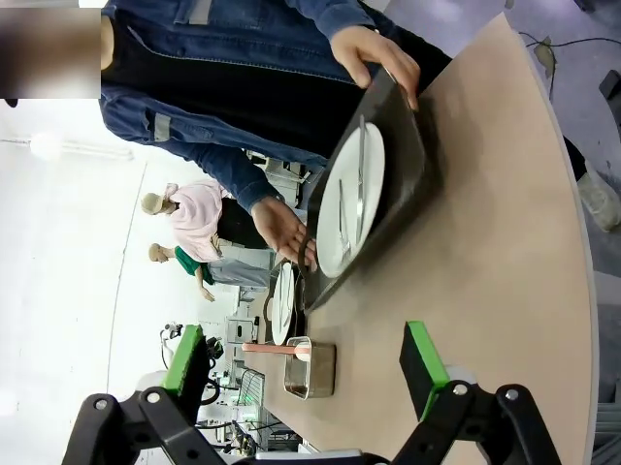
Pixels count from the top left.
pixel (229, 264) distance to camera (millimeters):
3496
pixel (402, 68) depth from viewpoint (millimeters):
384
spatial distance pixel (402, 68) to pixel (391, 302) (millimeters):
329
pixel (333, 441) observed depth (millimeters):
594
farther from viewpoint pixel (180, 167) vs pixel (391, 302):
pixel (180, 167)
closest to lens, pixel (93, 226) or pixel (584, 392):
pixel (584, 392)
